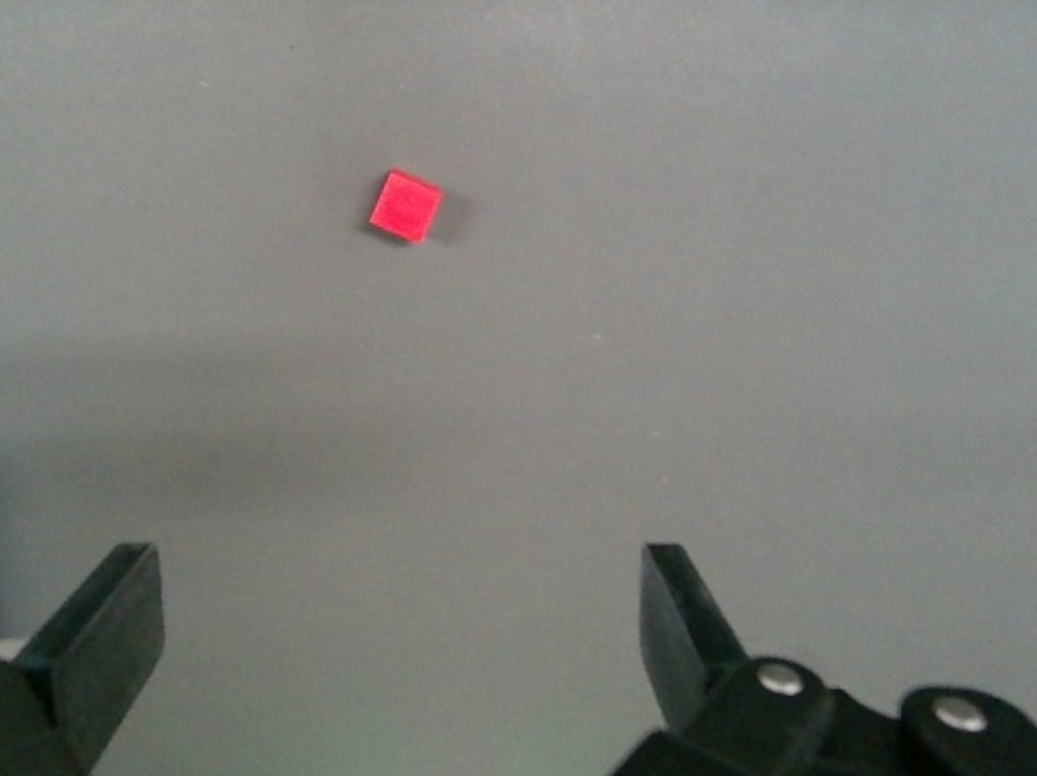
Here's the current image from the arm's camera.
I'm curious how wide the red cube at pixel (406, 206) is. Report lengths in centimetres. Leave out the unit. 3.6
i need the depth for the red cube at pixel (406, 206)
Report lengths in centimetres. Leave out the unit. 53.6
